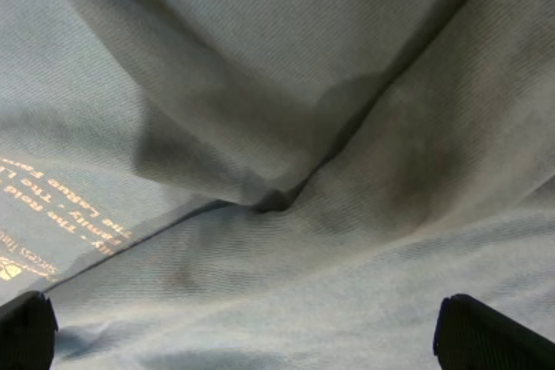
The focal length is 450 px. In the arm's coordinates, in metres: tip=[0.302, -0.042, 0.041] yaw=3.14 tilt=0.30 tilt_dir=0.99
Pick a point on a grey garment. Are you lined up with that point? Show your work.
Grey garment: pixel (350, 99)
Going straight down, the gripper lands at: (266, 204)
Offset right in the picture ~ 0.020 m
Offset up in the picture ~ 0.026 m
Picture right, in the arm's axes = (cos(yaw), sin(yaw)) = (cos(3.14), sin(3.14)) = (-1.000, 0.002)
Picture up, in the arm's axes = (-sin(yaw), cos(yaw)) = (-0.002, -1.000)
Move = offset right * picture right + offset up * picture up = 0.020 * (-1.000, 0.002) + 0.026 * (-0.002, -1.000) = (-0.020, -0.026) m
New position = tip + move = (0.302, -0.042) + (-0.020, -0.026) = (0.282, -0.068) m
Distance to move = sqrt((-0.020)**2 + (-0.026)**2) = 0.033 m
Lined up (within 0.02 m)? 0.033 >= 0.02, so no
